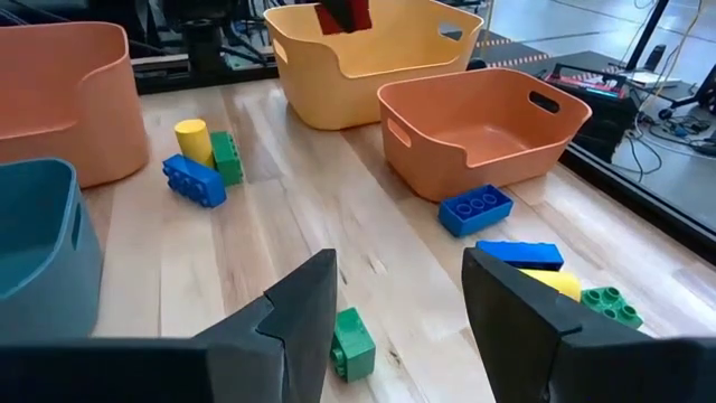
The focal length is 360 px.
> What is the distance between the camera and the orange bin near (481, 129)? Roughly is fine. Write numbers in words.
Forty-nine centimetres.
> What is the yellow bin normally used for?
It is normally used for storing and carrying loose items.
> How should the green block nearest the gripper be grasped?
Grip it gently by opposite sides.
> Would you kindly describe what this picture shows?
The picture shows a wooden table with several colored plastic bins and scattered toy blocks, viewed from behind a pair of dark gripper fingers.
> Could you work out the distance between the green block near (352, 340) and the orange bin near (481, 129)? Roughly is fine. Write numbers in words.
Thirty-six centimetres.
